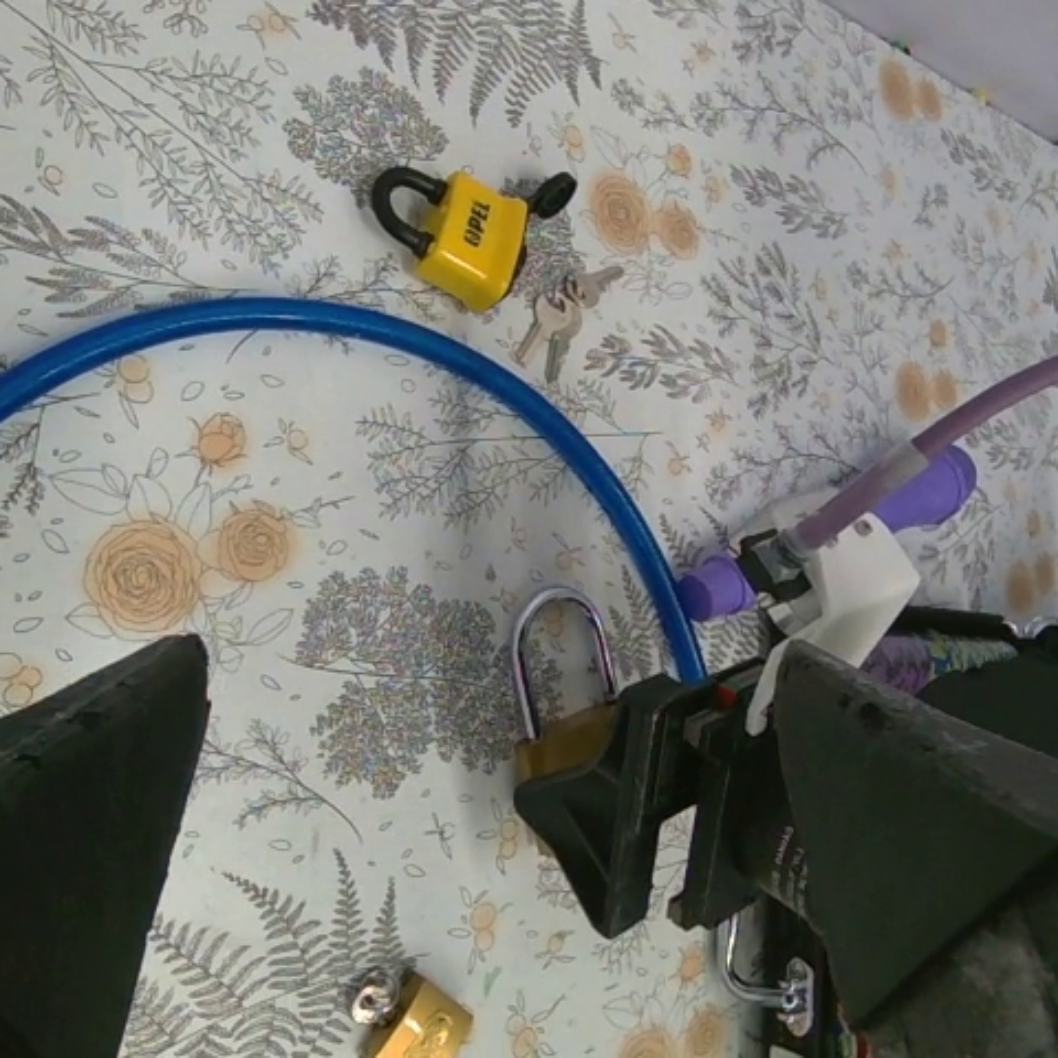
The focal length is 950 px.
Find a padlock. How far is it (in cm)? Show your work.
Position in the image: (468, 243)
Endpoints: (469, 307), (473, 177)
Size in the image = sqrt((473 - 469)^2 + (307 - 177)^2) = 130 px
True size ≈ 5.2 cm
Depth = focal length * true size / size in the image = 950 * 5.2 / 130 = 38.0 cm
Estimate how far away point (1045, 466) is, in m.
0.715
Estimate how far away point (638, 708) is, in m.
0.304
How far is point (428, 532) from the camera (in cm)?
39.2
